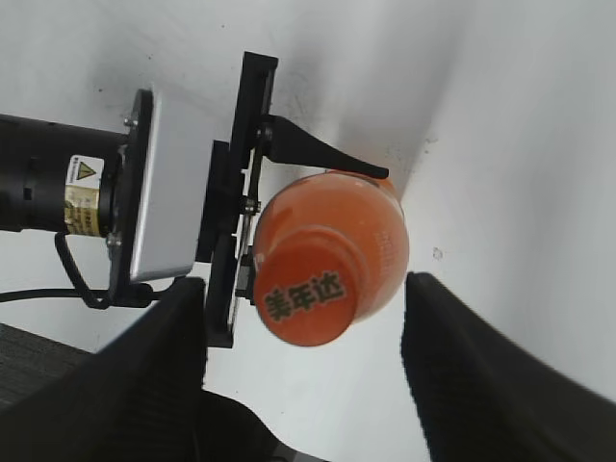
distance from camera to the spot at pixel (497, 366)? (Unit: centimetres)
7.8 cm
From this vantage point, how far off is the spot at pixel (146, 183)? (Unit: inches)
6.6 in
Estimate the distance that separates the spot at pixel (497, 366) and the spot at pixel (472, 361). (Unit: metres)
0.004 m
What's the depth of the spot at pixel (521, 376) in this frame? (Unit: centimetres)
7.5 cm
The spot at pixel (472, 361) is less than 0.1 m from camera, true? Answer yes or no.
Yes
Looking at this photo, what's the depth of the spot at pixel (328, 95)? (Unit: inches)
13.9 in
